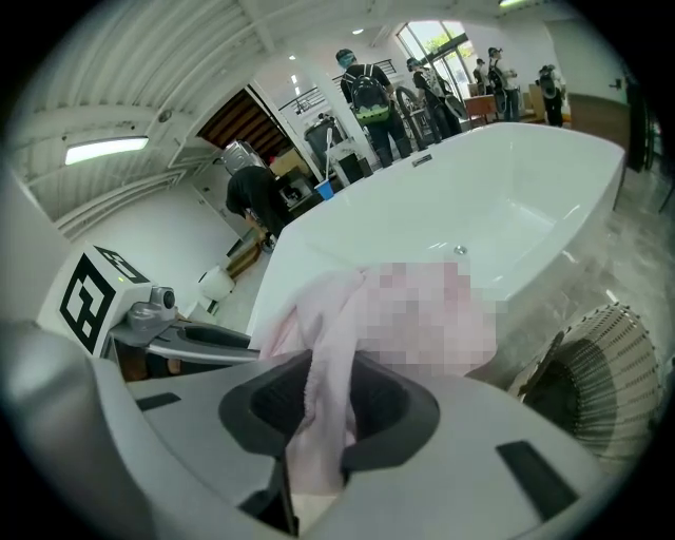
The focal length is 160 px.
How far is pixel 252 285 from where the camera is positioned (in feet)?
6.796

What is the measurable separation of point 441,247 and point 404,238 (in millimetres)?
207

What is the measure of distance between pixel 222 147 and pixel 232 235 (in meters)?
2.171

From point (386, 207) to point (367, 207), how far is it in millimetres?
88

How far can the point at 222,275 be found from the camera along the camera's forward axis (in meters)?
2.310

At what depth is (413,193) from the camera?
641 millimetres

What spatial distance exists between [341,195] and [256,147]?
161.61 inches

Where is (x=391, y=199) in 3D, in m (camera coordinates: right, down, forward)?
(0.257, -0.324, 0.659)

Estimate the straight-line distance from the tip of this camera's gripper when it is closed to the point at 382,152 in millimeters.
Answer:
750

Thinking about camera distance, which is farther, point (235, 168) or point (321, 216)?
point (235, 168)

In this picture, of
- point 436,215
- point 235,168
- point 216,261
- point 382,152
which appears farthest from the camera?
point 216,261

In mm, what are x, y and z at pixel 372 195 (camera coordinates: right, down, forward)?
(168, -336, 654)

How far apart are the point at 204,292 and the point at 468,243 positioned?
339.9 cm

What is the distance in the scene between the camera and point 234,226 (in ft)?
12.979

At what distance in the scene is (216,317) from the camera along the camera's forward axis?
202.6cm

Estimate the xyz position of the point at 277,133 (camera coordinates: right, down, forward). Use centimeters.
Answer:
(-137.3, -334.8, 301.0)

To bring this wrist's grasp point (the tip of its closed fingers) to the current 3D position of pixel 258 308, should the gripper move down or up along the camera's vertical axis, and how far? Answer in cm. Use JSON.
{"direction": "down", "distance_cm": 3.8}

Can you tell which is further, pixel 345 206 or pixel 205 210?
pixel 205 210

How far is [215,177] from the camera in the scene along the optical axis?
345.9 cm

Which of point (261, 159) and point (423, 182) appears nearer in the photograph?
point (423, 182)

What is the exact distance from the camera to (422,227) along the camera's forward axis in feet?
2.320

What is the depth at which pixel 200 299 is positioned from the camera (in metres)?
2.260

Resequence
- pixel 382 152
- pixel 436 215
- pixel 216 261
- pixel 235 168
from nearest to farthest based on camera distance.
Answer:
pixel 382 152
pixel 436 215
pixel 235 168
pixel 216 261

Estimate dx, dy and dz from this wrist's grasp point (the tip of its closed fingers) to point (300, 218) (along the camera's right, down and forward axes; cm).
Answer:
(-16.1, -30.8, 63.2)

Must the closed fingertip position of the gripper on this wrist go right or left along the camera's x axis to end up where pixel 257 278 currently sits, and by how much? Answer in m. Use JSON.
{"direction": "left", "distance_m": 1.080}

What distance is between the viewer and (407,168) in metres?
0.593

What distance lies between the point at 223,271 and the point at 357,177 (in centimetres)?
261.9
